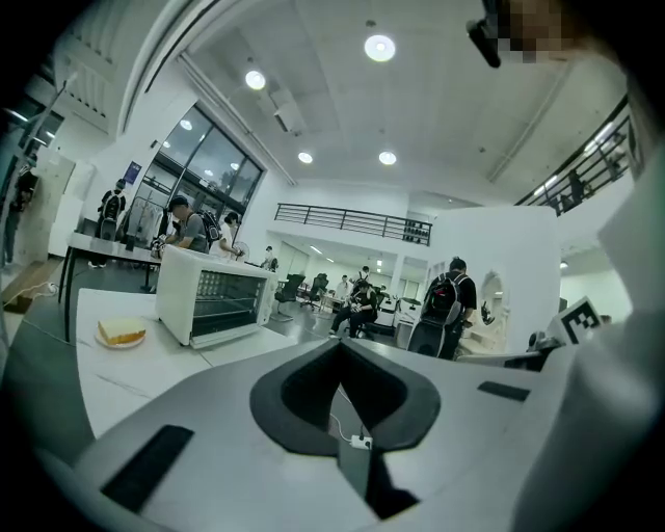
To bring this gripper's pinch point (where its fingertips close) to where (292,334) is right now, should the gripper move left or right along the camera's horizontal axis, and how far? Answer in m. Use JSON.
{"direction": "left", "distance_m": 0.696}

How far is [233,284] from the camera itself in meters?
0.67

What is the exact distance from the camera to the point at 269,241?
5.62 meters

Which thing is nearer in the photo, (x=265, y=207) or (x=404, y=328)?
(x=404, y=328)

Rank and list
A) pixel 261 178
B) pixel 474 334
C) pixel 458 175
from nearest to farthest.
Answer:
pixel 474 334, pixel 458 175, pixel 261 178

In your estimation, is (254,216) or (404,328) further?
(254,216)

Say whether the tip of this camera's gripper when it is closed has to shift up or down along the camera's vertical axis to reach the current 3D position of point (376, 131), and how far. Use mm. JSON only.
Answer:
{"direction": "up", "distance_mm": 3603}

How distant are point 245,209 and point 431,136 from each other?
5.96 meters

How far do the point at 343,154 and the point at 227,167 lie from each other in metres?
3.60

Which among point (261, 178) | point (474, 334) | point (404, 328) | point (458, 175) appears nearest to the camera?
point (474, 334)

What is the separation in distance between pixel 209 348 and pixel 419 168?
18.617ft

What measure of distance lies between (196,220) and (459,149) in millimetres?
5686

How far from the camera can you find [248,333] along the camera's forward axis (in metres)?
0.53

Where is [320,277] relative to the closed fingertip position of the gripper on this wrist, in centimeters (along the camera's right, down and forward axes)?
(-40.2, 28.9, 419.5)

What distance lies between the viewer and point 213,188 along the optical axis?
140.36 inches

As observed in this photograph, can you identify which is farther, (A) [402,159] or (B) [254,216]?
(B) [254,216]

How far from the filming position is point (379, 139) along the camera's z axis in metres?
3.55

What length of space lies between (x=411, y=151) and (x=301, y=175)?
158.79 inches

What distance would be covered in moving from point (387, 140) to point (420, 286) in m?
4.39

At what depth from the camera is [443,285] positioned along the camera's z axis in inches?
52.41

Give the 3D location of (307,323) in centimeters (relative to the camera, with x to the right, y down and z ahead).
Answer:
(-57.4, 120.4, 311.2)

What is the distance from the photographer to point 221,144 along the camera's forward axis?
3293mm

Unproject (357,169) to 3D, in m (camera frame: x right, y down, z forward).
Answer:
(0.775, -3.220, 4.774)

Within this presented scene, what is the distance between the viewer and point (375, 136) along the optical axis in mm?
3488

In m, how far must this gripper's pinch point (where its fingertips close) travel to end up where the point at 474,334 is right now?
2.00

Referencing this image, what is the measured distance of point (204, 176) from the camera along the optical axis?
10.466ft

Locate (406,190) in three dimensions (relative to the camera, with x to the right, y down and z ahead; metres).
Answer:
(2.548, -2.663, 4.985)
